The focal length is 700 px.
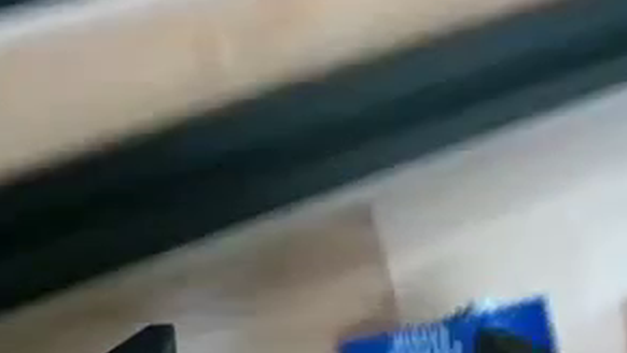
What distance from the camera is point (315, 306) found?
0.14 metres

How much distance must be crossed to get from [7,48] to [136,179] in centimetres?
3.3

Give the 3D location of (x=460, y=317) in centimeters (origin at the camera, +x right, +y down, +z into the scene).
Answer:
(2.8, 2.7, 13.5)

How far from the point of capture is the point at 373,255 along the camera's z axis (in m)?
0.14

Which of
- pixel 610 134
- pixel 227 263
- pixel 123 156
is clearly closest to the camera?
pixel 123 156

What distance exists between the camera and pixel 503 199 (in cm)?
15.2

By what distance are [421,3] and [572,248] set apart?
0.214ft

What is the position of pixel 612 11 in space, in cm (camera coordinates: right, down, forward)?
(5.4, -3.0, 13.4)

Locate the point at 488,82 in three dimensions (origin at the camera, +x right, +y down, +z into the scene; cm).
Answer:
(3.0, -1.6, 12.7)

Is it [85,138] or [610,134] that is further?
[610,134]

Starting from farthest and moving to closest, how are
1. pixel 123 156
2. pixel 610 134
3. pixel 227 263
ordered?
pixel 610 134 > pixel 227 263 > pixel 123 156

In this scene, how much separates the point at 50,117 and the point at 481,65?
7.5 cm

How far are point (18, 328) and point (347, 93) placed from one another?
0.232 ft

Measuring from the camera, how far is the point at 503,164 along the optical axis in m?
0.15

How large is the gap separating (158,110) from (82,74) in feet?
0.05

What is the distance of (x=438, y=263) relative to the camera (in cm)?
14.8

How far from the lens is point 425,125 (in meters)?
0.12

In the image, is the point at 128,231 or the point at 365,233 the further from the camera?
the point at 365,233

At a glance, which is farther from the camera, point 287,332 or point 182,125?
point 287,332

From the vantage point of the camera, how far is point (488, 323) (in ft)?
0.44

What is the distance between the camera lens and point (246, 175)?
113 mm

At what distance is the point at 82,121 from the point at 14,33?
0.02 m

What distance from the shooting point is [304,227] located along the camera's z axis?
137 mm
